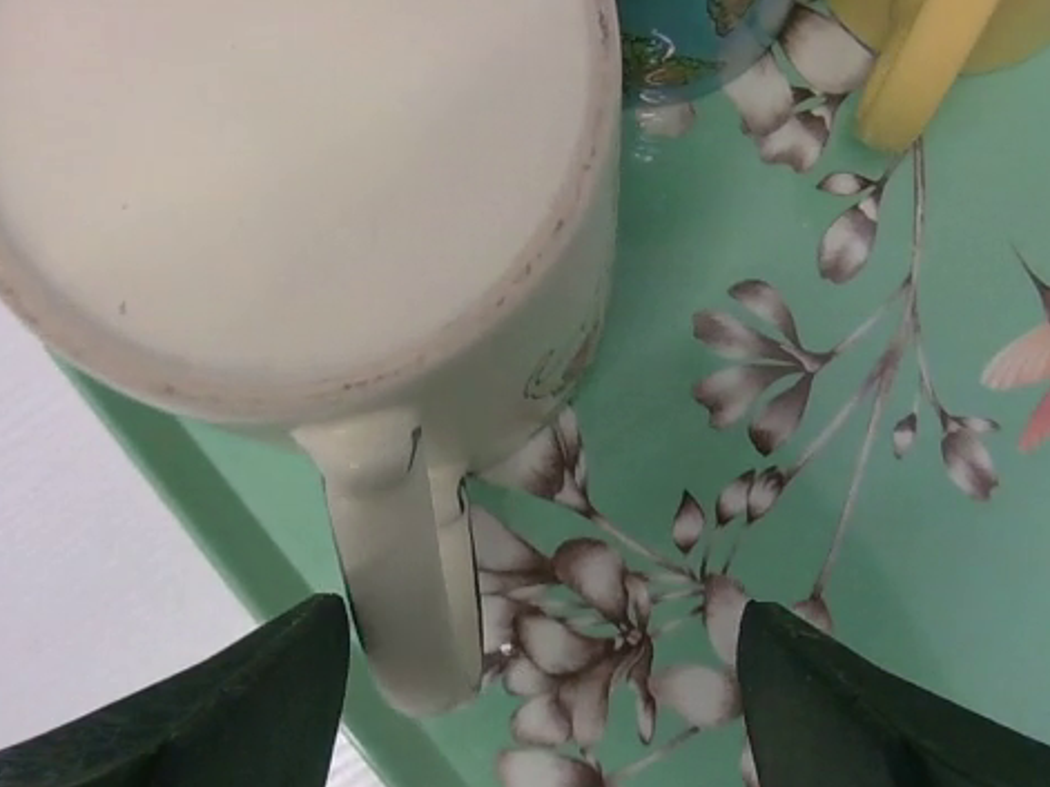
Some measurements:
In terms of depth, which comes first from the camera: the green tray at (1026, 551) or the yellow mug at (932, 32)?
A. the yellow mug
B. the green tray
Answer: A.
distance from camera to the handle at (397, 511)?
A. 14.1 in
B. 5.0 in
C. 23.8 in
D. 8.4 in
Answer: B.
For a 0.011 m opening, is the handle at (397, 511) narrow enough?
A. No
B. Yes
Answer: A.
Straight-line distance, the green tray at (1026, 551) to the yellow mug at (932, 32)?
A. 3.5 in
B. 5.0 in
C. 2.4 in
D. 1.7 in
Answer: B.
